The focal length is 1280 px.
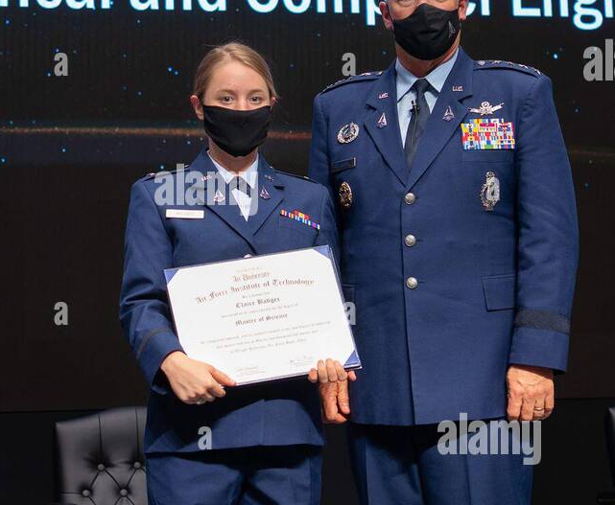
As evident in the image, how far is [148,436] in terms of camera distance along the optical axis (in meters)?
2.64

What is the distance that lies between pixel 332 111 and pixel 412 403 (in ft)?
2.30

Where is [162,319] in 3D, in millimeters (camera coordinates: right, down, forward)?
(-298, 138, 2622)

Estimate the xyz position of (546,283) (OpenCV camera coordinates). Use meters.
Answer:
(0.48, 0.06, 2.66)

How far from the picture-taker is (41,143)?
4.23 metres

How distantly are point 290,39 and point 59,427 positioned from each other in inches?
60.0

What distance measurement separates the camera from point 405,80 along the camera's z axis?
9.34 ft

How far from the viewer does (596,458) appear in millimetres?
4664

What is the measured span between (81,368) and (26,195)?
608 millimetres

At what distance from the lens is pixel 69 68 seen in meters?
4.25

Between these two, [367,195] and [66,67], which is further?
[66,67]

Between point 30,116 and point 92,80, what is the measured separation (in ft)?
0.80

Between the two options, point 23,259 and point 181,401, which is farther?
point 23,259

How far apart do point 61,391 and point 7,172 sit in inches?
29.6

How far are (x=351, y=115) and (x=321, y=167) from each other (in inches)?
5.4

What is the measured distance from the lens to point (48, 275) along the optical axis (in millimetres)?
4212

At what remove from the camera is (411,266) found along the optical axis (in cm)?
271

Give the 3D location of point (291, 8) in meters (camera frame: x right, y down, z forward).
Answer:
(-0.06, -0.84, 4.40)

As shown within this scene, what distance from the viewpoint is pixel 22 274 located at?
4.19 m

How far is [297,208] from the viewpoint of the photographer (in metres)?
2.75

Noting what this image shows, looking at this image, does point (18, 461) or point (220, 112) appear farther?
point (18, 461)
